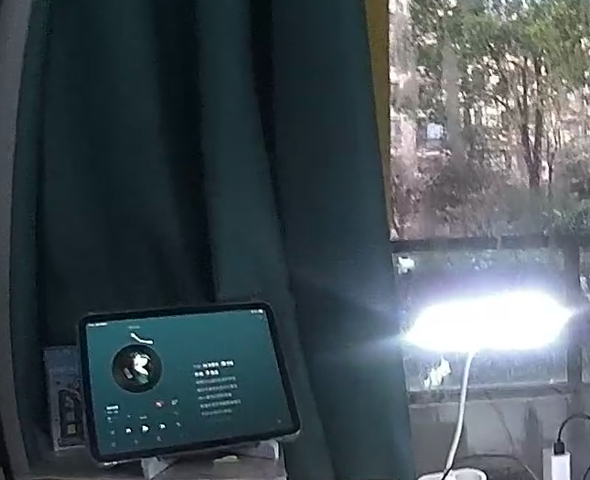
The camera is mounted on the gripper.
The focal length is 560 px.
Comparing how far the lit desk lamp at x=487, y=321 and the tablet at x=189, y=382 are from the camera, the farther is the tablet.
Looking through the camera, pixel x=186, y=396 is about 61.0 centimeters away.
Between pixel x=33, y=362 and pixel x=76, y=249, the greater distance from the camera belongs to pixel x=76, y=249.
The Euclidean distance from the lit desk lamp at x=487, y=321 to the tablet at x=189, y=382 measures 33.4 centimeters.
